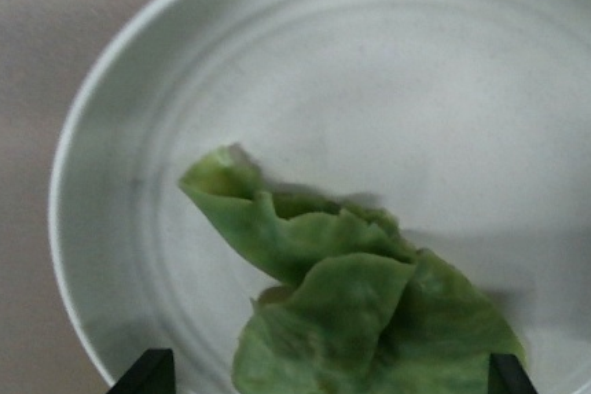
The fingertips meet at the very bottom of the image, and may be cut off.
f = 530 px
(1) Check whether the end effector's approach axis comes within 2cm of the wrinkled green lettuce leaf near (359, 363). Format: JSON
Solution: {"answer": true}
